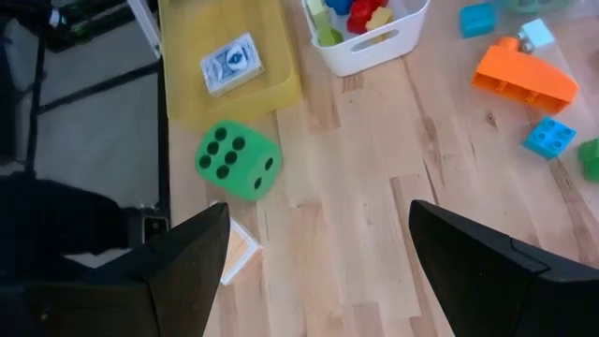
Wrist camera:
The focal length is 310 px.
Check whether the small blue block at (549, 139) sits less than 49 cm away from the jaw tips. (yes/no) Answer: Yes
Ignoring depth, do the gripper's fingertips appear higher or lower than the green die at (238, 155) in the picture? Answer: Lower
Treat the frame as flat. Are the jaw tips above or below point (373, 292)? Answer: Above
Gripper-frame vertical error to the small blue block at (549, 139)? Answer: 2.7 cm down
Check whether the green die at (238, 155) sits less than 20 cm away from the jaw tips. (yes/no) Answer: No
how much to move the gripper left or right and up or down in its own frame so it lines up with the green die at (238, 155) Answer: 7.9 cm left and 5.6 cm down
